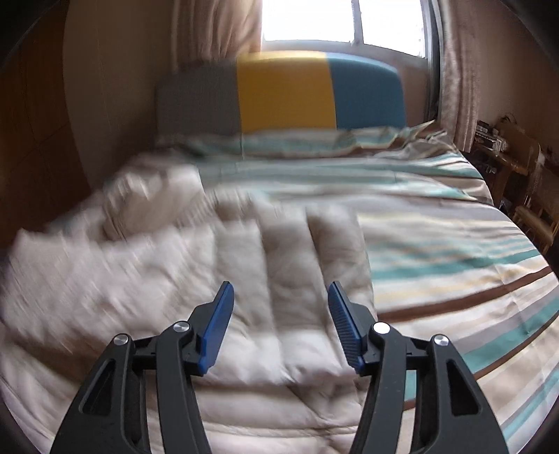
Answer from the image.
Seen from the camera, which is farther off, pixel (456, 268) or pixel (256, 358)? pixel (456, 268)
Seen from the camera, which is farther off, pixel (420, 224) or pixel (312, 343)? pixel (420, 224)
Seen from the camera, which is farther off, pixel (309, 221) or pixel (238, 180)? pixel (238, 180)
Any idea how far pixel (312, 343) is from pixel (309, 221) (mm)? 124
Where along the depth axis is pixel (253, 93), counting from the camera (mm)? 685
